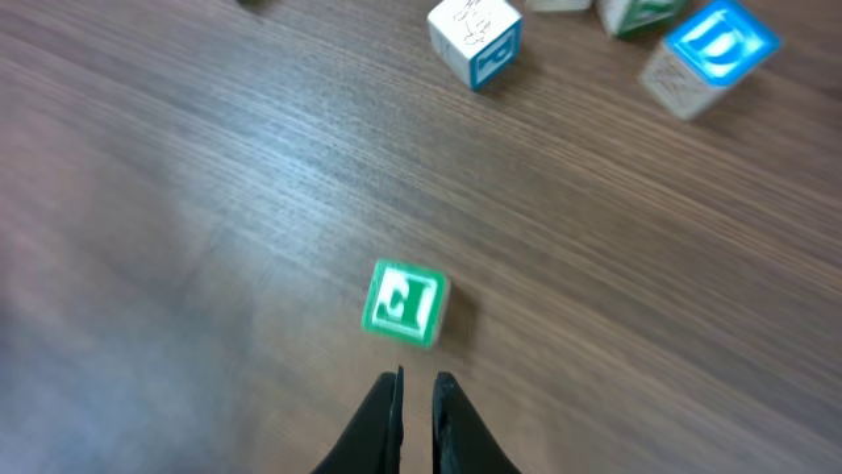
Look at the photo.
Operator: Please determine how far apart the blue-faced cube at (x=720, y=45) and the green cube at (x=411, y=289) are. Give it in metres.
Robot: ~0.157 m
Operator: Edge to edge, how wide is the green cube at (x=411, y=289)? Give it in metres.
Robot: My estimate is 0.032 m.
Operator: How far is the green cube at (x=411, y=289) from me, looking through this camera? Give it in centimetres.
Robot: It's 17.2 cm away.
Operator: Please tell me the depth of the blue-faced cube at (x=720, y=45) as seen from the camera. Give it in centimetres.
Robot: It's roughly 16.9 cm from the lens.
